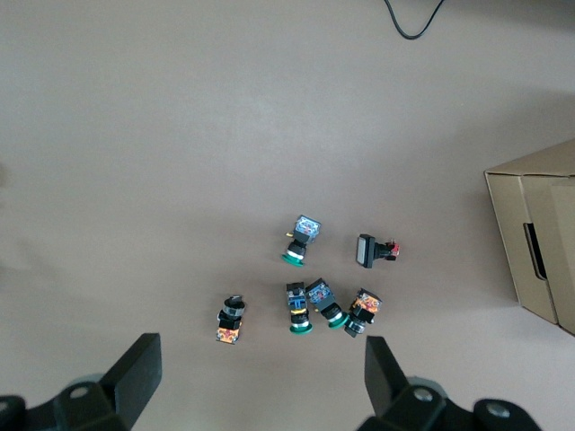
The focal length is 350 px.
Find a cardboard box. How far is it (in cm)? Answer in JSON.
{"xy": [532, 188], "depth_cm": 45.7}
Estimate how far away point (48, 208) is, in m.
0.561
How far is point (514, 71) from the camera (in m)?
0.540
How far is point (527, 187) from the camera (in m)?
0.464
